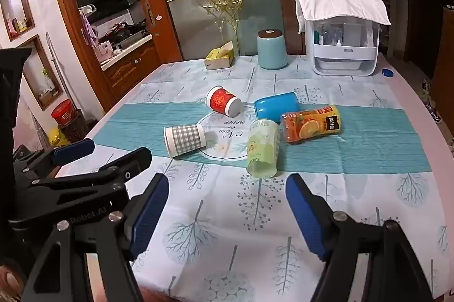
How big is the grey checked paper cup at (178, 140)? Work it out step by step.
True span ≈ 8.5 cm
Edge pixels: (164, 143), (204, 136)
Span in the image = √((204 - 164)² + (143 - 136)²) = 41 px
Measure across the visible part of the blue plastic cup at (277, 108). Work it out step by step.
True span ≈ 10.3 cm
Edge pixels: (256, 114), (299, 104)
Span in the image = √((299 - 256)² + (114 - 104)²) = 44 px
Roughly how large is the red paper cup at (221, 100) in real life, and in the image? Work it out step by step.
True span ≈ 9.7 cm
Edge pixels: (208, 92), (239, 112)
Span in the image = √((239 - 208)² + (112 - 92)²) = 37 px
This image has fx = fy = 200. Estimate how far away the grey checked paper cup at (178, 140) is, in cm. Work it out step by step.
Depth = focal length × true span / span in the image = 200 × 8.5 / 41 = 41.5 cm
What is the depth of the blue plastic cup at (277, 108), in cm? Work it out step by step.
Depth = focal length × true span / span in the image = 200 × 10.3 / 44 = 46.8 cm
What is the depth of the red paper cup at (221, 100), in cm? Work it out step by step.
Depth = focal length × true span / span in the image = 200 × 9.7 / 37 = 52.4 cm
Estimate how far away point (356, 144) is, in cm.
36.9
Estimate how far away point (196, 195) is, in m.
0.360
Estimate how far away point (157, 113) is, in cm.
61.2
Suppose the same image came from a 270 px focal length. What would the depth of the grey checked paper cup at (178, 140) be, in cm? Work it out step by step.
Depth = focal length × true span / span in the image = 270 × 8.5 / 41 = 56.0 cm
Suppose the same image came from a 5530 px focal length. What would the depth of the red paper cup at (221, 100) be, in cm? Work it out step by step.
Depth = focal length × true span / span in the image = 5530 × 9.7 / 37 = 1449.8 cm
